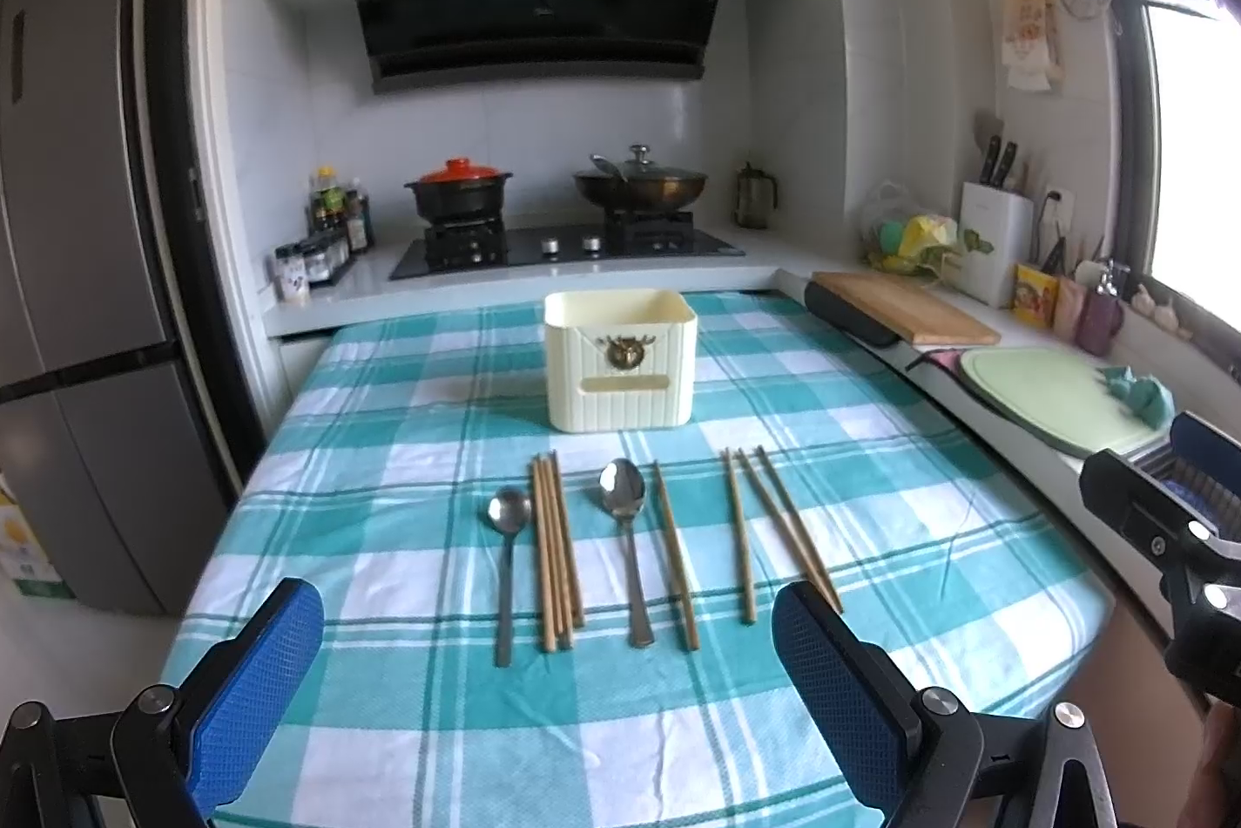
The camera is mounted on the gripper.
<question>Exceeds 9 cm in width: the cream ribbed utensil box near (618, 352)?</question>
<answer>yes</answer>
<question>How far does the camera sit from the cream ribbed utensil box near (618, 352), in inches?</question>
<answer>Depth: 21.5 in.</answer>
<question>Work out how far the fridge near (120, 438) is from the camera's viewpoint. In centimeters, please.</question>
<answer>Maybe 93.5 cm.</answer>
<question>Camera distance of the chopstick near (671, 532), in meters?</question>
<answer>Roughly 0.442 m.</answer>
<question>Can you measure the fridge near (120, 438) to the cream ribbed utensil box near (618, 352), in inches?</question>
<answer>43.4 in or so.</answer>
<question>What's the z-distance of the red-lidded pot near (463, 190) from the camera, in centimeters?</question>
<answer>The depth is 108.1 cm.</answer>
